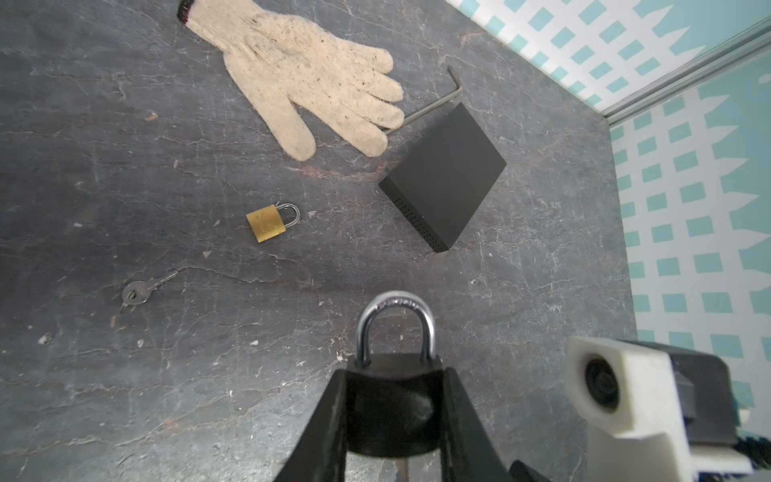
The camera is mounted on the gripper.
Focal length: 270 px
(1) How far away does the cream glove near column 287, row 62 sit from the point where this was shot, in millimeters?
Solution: approx. 267mm
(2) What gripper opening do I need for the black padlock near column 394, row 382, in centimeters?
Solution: approx. 3.0cm
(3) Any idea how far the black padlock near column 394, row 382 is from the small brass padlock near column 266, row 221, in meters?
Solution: approx. 0.189m
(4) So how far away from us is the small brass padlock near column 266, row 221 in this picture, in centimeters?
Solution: approx. 22.7cm
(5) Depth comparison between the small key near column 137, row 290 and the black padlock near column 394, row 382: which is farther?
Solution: the small key
